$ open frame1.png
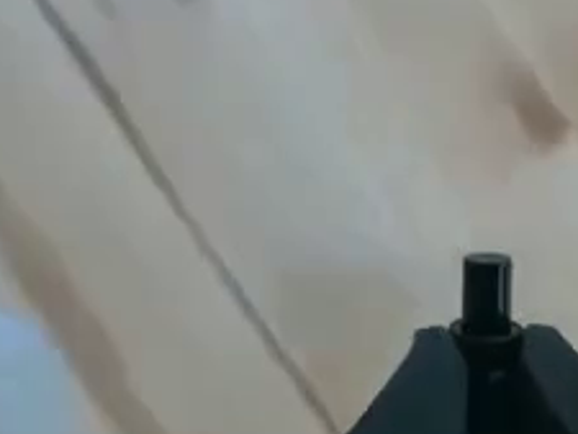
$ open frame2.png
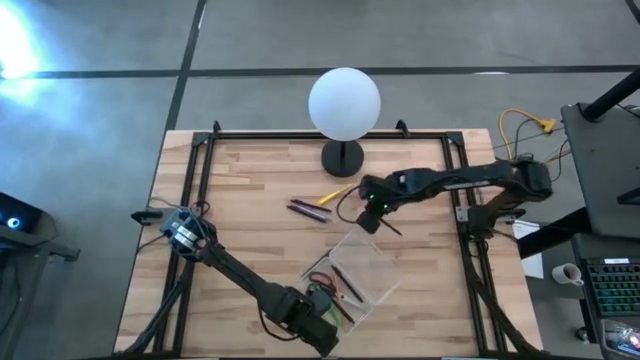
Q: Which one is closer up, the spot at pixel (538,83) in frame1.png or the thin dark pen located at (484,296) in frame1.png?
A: The thin dark pen located at (484,296) in frame1.png.
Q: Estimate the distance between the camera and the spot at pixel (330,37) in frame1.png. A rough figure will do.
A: 0.20m.
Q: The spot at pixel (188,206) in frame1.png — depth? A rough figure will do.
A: 0.21m.
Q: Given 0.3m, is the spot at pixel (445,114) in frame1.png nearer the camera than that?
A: Yep.
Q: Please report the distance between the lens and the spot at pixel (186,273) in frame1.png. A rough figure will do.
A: 0.21m.
